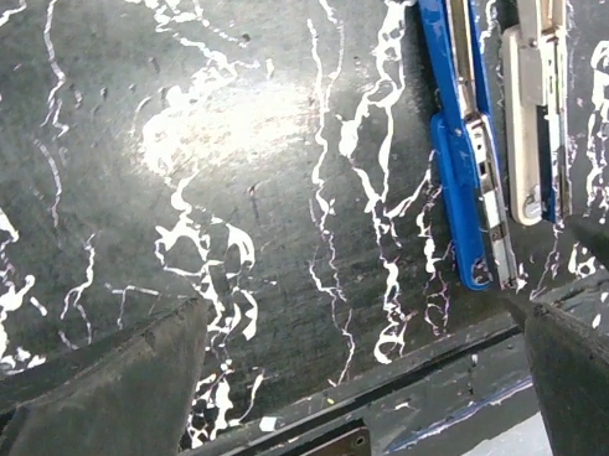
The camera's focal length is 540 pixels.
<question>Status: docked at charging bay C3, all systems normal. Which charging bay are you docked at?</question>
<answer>I am docked at charging bay C3.</answer>
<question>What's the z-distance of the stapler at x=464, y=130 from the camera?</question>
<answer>around 32.1 centimeters</answer>
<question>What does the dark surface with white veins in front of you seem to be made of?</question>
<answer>Black marble or a marble-look laminate</answer>
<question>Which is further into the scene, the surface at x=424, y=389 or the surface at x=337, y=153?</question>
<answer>the surface at x=424, y=389</answer>
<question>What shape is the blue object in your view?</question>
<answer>It is long and narrow, with a rounded end on its base.</answer>
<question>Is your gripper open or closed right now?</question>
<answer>Open</answer>
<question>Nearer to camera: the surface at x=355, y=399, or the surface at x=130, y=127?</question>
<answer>the surface at x=130, y=127</answer>
